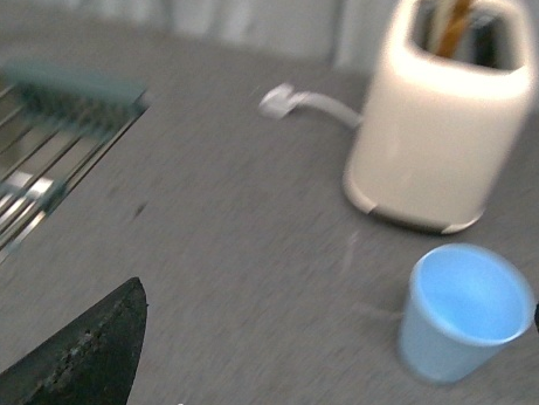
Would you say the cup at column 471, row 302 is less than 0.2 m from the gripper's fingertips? No.
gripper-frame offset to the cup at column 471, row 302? 0.128 m to the right, 0.175 m down, 0.200 m forward.
